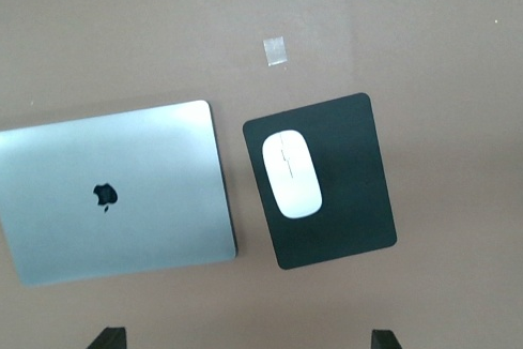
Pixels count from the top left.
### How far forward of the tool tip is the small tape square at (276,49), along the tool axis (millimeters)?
355 mm

